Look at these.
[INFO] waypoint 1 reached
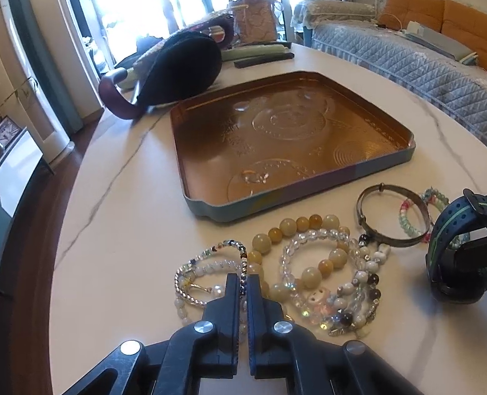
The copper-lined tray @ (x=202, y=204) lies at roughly 0.175 meters from the camera.
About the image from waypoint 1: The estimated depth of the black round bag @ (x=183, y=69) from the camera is 0.326 meters.
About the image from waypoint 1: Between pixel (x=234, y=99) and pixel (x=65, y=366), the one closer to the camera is pixel (x=65, y=366).
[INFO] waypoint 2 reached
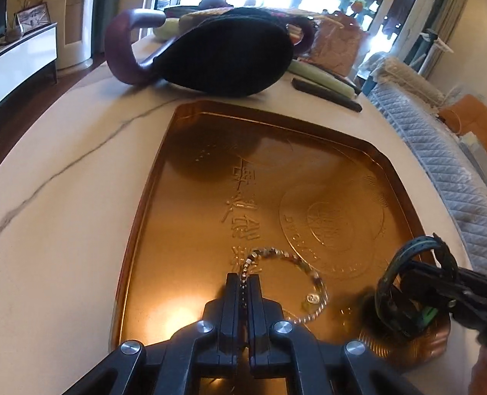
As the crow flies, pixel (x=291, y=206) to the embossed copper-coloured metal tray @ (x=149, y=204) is 0.105 meters.
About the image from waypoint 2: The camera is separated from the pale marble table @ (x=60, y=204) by 0.128 meters.
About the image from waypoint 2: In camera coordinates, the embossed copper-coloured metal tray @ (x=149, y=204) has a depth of 0.145 meters.
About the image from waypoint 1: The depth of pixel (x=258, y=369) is 0.062 meters.
